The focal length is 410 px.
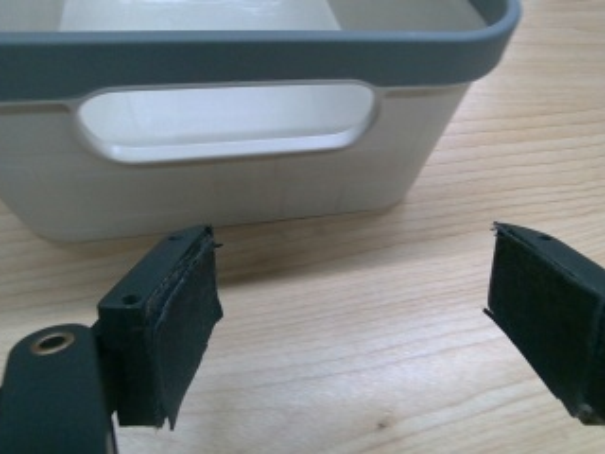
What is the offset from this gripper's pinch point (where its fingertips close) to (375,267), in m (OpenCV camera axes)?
(0.019, 0.010, 0.060)

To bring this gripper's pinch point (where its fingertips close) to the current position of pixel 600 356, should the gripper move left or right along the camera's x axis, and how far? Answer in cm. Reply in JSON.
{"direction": "right", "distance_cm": 3.8}

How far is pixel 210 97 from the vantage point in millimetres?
229

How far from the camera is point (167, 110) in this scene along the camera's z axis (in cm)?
21.9

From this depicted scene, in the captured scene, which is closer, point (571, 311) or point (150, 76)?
point (571, 311)

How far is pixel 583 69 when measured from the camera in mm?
295

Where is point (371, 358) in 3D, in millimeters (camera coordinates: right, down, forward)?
(25, 48, 150)

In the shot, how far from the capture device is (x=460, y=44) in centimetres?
11.7

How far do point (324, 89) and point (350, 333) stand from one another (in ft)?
0.492

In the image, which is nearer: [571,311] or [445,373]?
[571,311]

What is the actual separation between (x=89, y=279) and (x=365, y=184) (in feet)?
0.377

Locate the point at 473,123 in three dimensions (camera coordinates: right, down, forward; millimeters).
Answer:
(102, -61, 240)

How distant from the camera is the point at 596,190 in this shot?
218 millimetres

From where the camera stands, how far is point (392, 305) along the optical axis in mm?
164

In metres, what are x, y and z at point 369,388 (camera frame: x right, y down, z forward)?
(0.024, 0.057, 0.143)

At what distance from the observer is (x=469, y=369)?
0.151 m

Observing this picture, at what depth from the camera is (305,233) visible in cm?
18.0

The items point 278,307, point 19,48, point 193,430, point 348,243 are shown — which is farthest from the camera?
point 348,243

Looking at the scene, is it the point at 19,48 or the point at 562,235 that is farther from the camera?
the point at 562,235

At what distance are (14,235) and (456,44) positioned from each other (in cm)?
17.6

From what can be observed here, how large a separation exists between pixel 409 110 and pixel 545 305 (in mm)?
81

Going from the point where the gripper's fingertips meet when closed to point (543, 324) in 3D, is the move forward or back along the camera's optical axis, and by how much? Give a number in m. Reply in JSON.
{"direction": "back", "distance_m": 0.033}

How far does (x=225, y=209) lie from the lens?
166 mm

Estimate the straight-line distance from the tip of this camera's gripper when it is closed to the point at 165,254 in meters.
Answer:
0.050

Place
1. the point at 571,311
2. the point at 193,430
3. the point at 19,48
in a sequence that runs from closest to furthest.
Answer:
the point at 571,311, the point at 19,48, the point at 193,430

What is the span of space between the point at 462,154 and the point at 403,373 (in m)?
0.130
